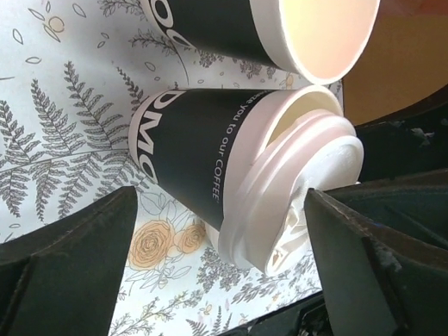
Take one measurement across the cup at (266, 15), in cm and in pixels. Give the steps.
Actual size ≈ 12.5 cm
Opposite edges: (146, 15), (376, 15)
Size in the image = 376 - 146 = 230 px
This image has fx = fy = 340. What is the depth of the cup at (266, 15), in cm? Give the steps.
Depth = focal length · actual size / size in the image = 340 · 12.5 / 230 = 18.5 cm
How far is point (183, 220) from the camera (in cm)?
26.9
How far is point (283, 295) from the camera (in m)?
0.435
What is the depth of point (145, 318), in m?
0.268
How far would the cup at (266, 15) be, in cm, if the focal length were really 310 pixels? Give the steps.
Depth = focal length · actual size / size in the image = 310 · 12.5 / 230 = 16.8 cm
